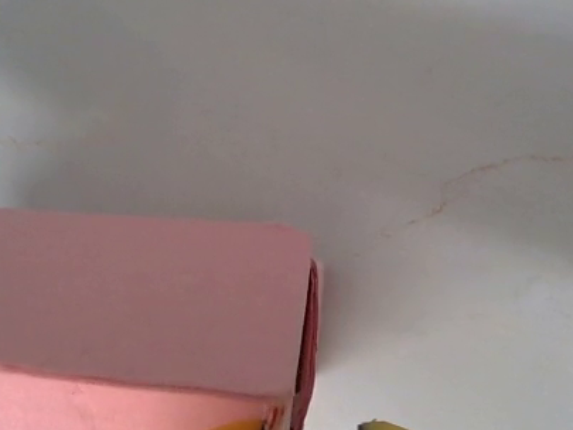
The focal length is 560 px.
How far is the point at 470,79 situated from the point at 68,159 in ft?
0.53

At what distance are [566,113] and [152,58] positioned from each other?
0.15 meters

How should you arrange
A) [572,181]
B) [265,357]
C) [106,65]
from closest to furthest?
[265,357], [572,181], [106,65]

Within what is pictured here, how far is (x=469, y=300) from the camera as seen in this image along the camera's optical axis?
0.18 m

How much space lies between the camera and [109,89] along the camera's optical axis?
23.1 centimetres

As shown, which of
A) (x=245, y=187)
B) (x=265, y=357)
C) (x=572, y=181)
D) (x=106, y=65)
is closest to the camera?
(x=265, y=357)

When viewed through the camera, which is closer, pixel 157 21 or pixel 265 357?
pixel 265 357

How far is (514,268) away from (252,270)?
3.78 inches

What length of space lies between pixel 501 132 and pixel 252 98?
0.09 metres

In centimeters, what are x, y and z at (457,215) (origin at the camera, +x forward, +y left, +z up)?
(18.0, -5.6, 0.0)

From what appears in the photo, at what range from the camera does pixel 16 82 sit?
248 millimetres

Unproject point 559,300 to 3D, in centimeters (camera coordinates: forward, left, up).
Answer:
(16.7, -8.4, -2.6)

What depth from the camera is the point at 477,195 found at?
0.18m

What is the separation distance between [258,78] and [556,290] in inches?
4.97

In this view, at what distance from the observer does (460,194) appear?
0.18 meters

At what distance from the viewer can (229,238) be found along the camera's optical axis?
133 millimetres

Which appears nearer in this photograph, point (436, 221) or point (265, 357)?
point (265, 357)

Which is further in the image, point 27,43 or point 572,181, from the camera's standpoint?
point 27,43

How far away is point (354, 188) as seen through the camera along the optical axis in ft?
0.63

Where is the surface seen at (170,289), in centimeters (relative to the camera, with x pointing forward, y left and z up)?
(11.3, 2.4, -1.5)

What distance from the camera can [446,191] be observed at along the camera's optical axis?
0.597 feet

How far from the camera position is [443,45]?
0.19 meters

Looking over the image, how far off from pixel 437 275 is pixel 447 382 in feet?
0.12
